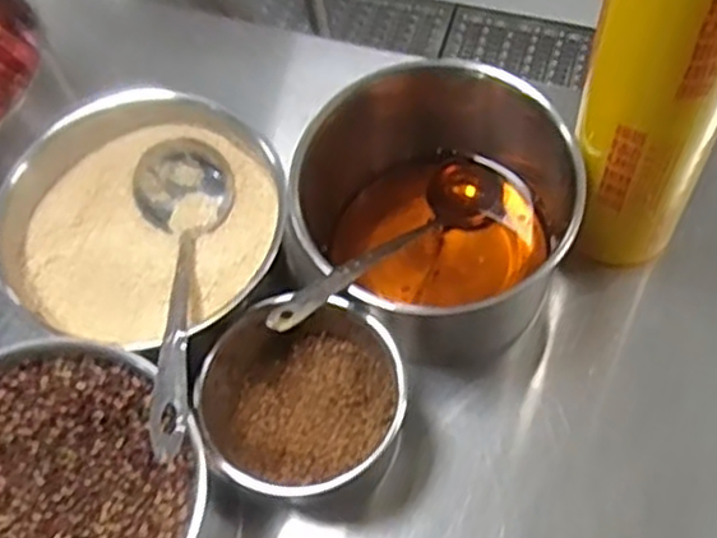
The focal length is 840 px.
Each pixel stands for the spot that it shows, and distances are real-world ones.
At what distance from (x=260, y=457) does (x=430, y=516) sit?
0.129m

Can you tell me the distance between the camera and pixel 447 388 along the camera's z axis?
62.0cm

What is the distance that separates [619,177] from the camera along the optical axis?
0.551 m

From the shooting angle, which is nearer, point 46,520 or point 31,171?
point 46,520

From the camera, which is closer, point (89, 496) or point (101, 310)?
point (89, 496)

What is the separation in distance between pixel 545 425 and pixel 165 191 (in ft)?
1.082

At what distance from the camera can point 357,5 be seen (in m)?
1.803

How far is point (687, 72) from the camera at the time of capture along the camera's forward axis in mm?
449

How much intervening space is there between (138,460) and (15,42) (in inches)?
14.18

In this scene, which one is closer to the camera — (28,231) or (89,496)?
(89,496)

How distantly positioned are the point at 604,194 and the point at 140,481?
0.361m

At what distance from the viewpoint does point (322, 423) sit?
0.598 m

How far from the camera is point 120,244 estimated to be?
623 millimetres

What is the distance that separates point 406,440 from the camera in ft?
1.990

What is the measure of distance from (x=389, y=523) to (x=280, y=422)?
10.7 centimetres

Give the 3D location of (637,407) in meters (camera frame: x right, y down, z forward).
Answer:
(0.210, 0.104, 0.611)

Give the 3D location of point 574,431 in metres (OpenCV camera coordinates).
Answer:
(0.161, 0.121, 0.605)

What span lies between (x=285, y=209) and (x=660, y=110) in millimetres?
247

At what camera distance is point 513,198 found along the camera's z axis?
2.228 feet

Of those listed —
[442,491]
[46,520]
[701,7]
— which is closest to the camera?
[701,7]

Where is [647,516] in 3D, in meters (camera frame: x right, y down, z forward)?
(0.204, 0.175, 0.567)

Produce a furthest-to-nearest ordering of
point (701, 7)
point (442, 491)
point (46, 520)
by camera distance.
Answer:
1. point (442, 491)
2. point (46, 520)
3. point (701, 7)

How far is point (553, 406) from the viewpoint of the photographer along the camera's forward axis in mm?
615
